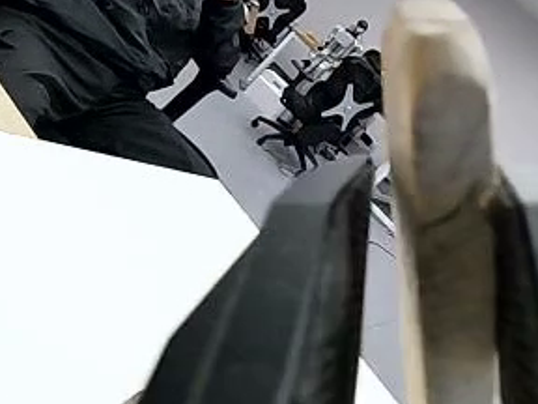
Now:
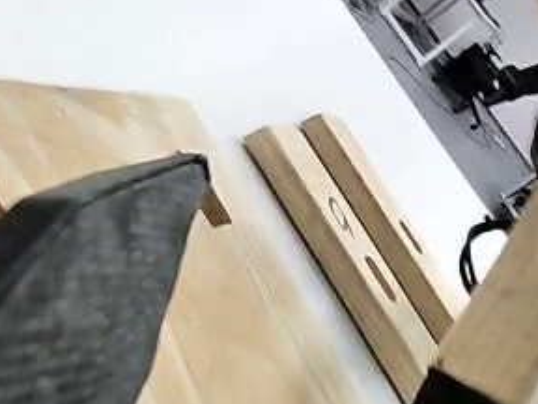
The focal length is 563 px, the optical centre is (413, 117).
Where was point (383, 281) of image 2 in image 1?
out of view
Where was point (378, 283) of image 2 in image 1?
out of view
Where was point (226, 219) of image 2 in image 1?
out of view
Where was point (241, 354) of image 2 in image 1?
out of view
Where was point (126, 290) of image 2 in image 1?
on the gripper
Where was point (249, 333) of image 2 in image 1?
out of view
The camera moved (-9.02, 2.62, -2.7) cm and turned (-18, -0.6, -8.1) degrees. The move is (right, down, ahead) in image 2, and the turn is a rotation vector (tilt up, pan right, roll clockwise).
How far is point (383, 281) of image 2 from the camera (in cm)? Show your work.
Same point in image 1: out of view, so can't triangulate
Depth by eye ~ 33.4 cm
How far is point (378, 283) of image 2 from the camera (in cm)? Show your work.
Same point in image 1: out of view, so can't triangulate
Depth by eye ~ 32.4 cm
